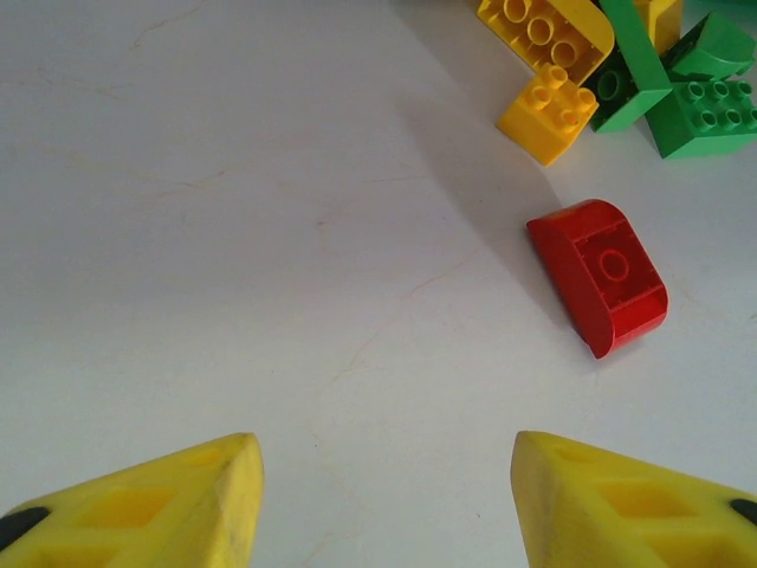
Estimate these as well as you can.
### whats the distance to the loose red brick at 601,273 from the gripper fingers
12.9 cm.

